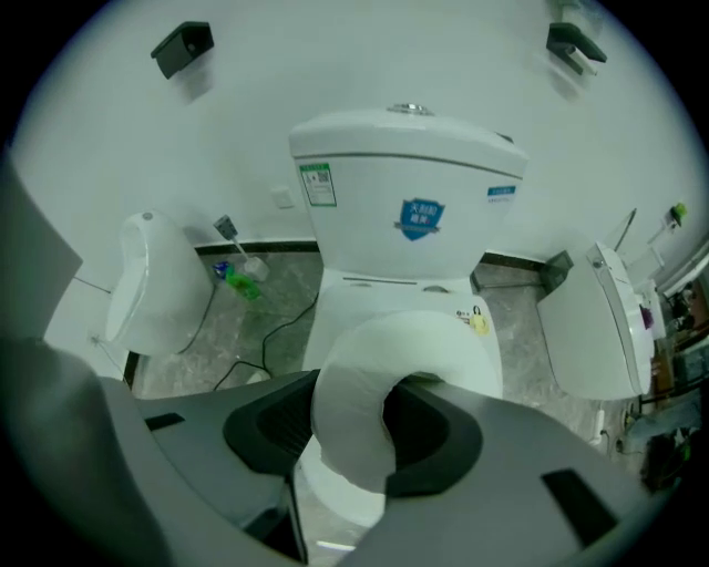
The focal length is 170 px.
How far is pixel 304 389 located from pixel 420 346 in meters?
0.060

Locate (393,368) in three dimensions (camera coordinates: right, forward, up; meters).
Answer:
(0.017, 0.071, -0.040)

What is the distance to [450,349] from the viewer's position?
0.240ft

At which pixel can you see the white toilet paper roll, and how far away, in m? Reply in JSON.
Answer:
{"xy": [352, 412], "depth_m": 0.068}

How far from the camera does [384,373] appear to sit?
0.233 ft

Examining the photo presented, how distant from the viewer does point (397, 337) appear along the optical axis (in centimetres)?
7.5

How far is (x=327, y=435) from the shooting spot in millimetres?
65

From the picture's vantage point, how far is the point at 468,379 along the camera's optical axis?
7.1 cm

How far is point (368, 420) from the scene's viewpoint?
6.8cm

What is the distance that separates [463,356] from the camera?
7.3 cm

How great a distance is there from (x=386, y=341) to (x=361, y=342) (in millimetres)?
11

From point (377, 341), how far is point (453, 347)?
0.129 ft

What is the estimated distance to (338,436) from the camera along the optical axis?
65 mm

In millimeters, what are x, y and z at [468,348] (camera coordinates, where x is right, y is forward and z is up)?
(58, 74, -34)
